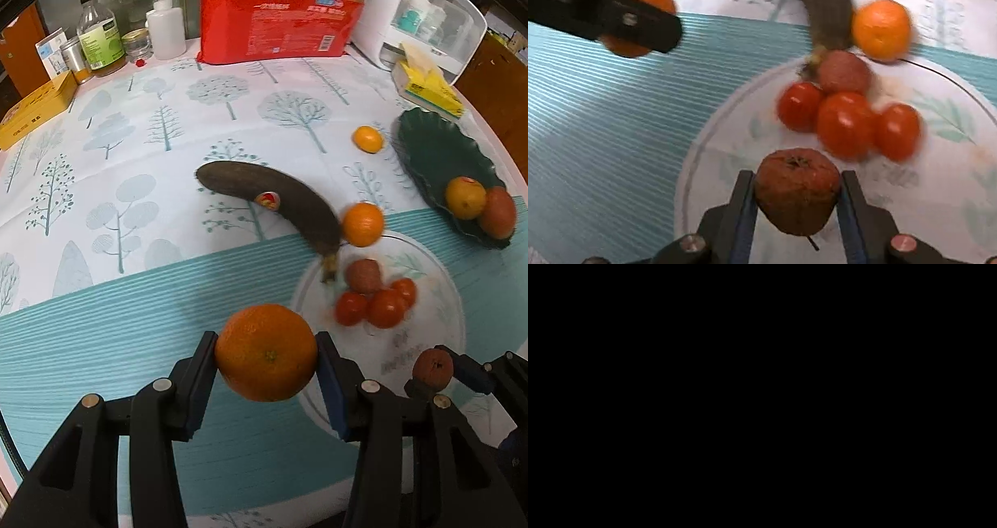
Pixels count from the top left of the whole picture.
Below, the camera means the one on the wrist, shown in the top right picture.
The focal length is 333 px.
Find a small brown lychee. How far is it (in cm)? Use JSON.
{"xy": [797, 191], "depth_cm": 10.0}
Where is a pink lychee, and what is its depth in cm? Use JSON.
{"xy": [843, 72], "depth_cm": 17.9}
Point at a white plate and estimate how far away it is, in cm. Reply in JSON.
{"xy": [984, 198], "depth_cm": 15.3}
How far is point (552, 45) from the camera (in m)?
0.287
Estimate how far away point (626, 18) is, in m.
0.115
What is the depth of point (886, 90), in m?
0.202
